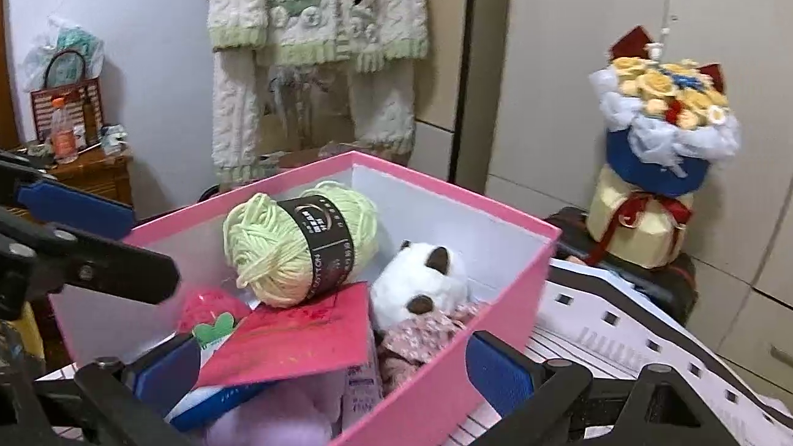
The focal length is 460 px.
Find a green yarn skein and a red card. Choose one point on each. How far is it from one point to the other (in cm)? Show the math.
Green yarn skein: pixel (264, 243), depth ≈ 30.7 cm
Red card: pixel (323, 334), depth ≈ 24.8 cm
Gap across the image ≈ 6.3 cm
Depth gap = 30.7 − 24.8 = 5.9 cm
Straight-line distance = √(gap across the image² + depth gap²) = √(6.3² + 5.9²) = 8.6 cm
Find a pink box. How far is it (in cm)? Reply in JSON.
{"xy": [506, 249], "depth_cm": 32.4}
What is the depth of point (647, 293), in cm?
65.5
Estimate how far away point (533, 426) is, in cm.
6.7
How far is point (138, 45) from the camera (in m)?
1.32
